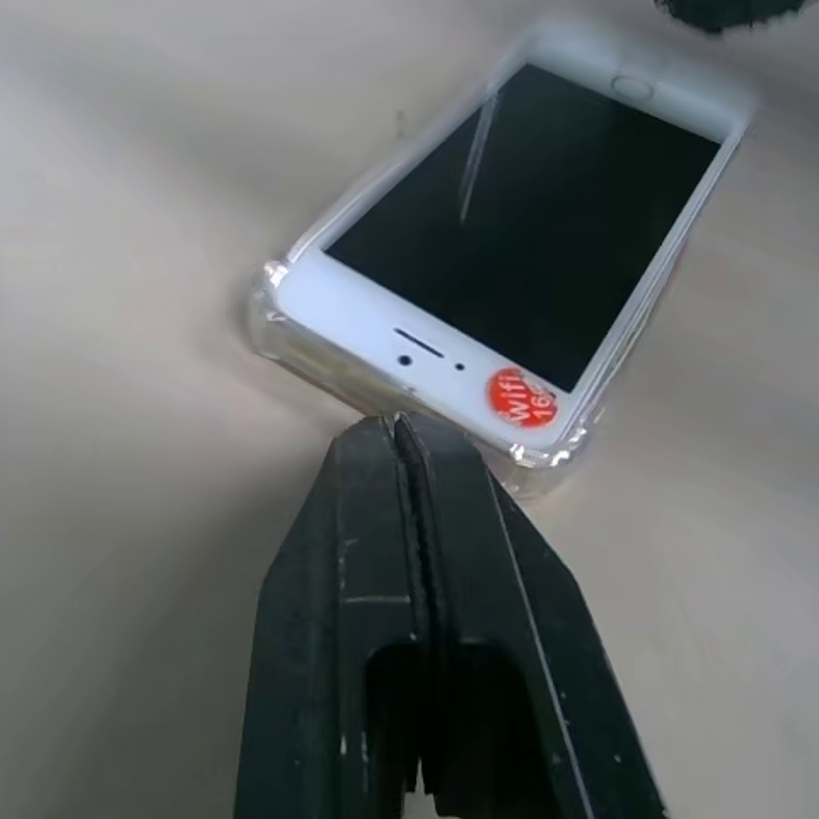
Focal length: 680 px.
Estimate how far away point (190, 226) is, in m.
0.13
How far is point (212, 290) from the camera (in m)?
0.12
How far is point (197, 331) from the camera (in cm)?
11.5
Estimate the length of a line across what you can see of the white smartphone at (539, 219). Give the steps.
Physical size ≈ 5.8 cm
Edge pixels: (415, 140), (658, 295)
Apparent size = sqrt((658 - 415)^2 + (295 - 140)^2) = 288 px
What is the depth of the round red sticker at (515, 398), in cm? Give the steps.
Physical size ≈ 1.1 cm
Edge pixels: (490, 379), (548, 422)
Apparent size = sqrt((548 - 490)^2 + (422 - 379)^2) = 72 px
Distance = focal length * physical size / apparent size = 680 * 1.1 / 72 = 10.4 cm
